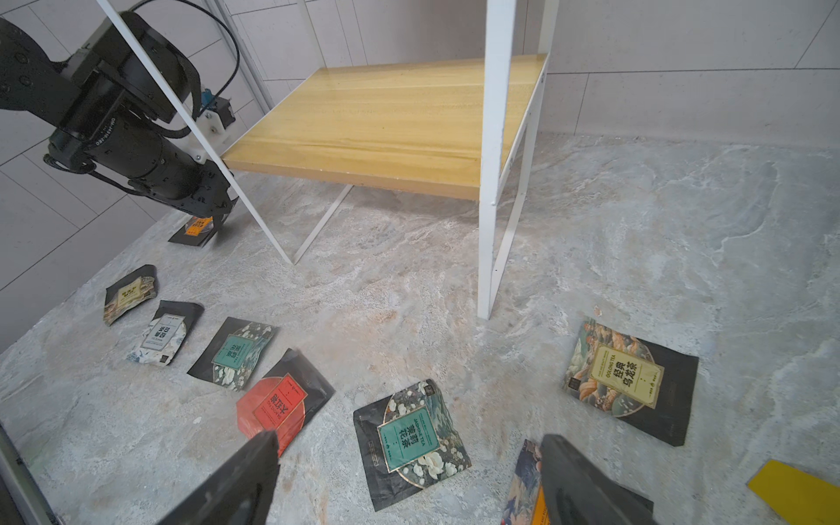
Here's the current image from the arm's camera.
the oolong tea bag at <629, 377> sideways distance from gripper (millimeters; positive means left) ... -194
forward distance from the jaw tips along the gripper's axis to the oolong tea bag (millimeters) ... 134
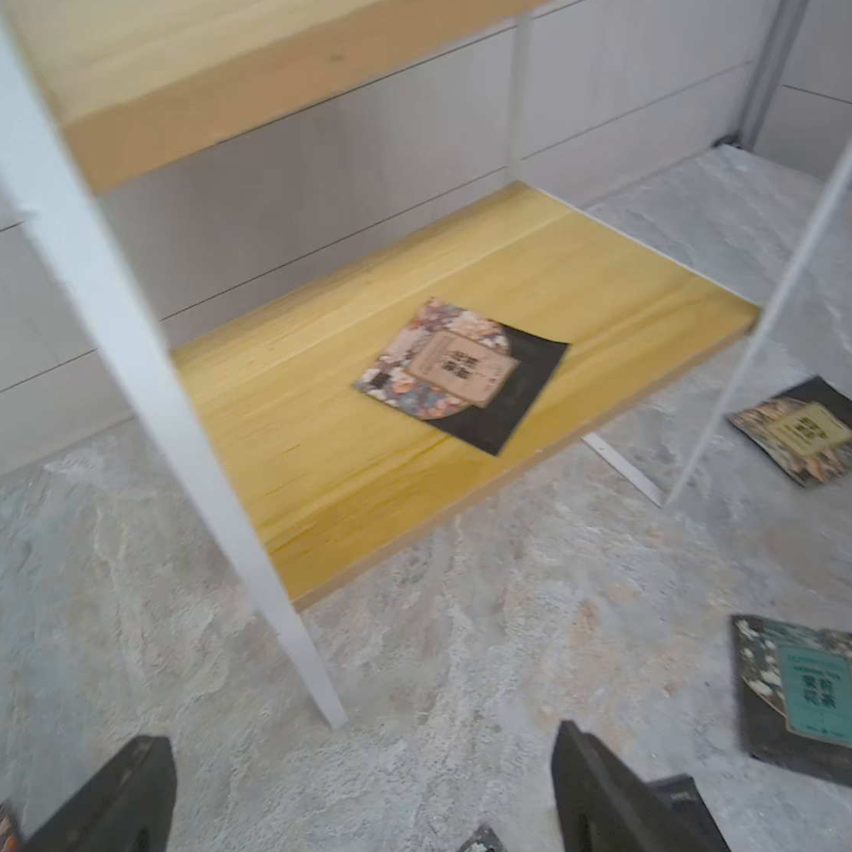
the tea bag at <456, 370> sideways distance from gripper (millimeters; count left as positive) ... -46
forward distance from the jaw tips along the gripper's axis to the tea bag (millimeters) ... 194
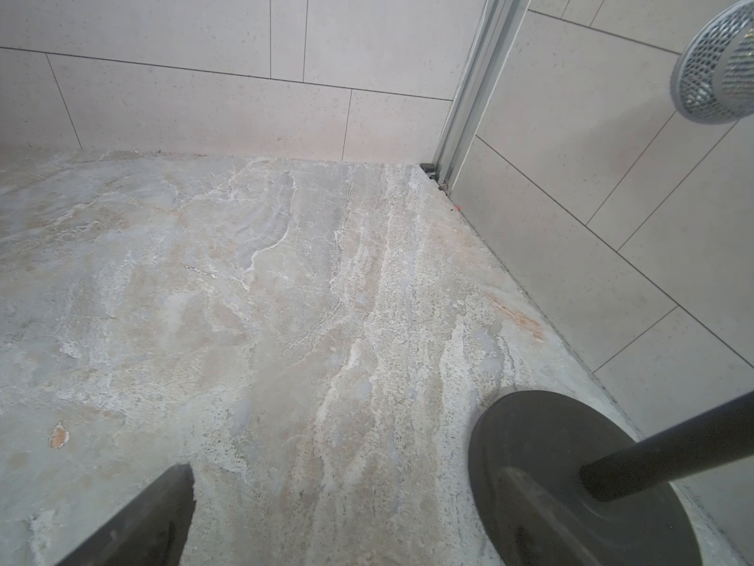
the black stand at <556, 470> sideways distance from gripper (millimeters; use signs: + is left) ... -112
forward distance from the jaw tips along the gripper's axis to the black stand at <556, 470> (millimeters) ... 51
